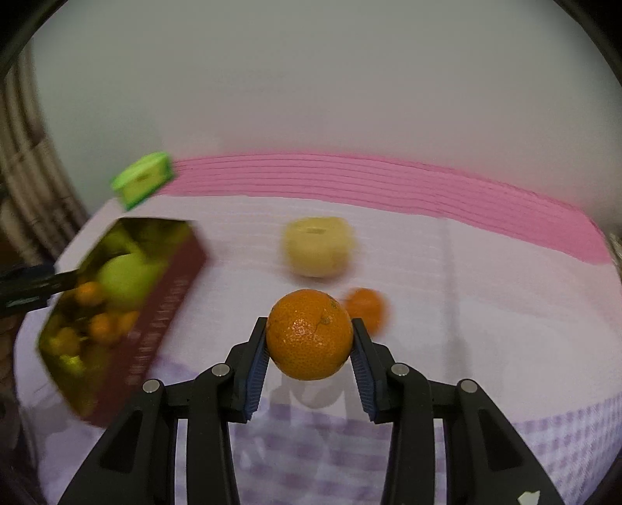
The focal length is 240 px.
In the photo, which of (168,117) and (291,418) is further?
(168,117)

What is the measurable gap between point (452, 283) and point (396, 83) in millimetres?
312

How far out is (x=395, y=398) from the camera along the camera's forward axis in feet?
0.221

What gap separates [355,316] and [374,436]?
0.313 feet

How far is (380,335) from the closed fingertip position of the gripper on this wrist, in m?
0.089

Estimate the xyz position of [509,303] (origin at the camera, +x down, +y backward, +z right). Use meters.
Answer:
(0.044, -0.189, 0.215)

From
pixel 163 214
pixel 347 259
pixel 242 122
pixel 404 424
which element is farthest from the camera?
pixel 242 122

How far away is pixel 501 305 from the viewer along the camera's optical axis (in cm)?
18.9

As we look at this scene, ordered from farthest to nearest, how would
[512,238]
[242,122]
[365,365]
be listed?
[242,122]
[512,238]
[365,365]

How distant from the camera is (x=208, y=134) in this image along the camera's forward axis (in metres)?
0.427

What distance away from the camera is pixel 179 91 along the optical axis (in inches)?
13.80

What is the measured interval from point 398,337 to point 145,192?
0.496m

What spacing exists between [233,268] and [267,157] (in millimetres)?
269

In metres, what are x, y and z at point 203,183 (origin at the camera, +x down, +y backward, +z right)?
(-0.145, -0.392, -0.194)

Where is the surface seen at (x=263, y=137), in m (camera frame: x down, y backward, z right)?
(-0.243, -0.414, -0.088)

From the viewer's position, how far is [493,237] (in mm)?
252

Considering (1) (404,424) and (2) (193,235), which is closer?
(1) (404,424)

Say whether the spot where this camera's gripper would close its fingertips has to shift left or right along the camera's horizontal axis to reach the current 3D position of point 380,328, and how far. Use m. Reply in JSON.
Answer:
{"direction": "right", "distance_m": 0.056}

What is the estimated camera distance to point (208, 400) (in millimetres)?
61

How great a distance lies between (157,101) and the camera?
14.59 inches

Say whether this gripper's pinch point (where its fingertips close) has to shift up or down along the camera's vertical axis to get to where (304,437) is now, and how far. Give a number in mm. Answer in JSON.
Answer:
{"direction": "down", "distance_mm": 91}

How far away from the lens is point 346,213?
0.299 meters

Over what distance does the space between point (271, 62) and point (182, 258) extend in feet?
1.142

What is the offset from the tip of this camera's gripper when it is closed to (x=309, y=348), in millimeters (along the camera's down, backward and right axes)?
(-1, 34, -1)

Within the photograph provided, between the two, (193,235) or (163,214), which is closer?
(193,235)

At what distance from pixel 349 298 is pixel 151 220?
26.1 centimetres

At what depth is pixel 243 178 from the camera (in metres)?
0.387
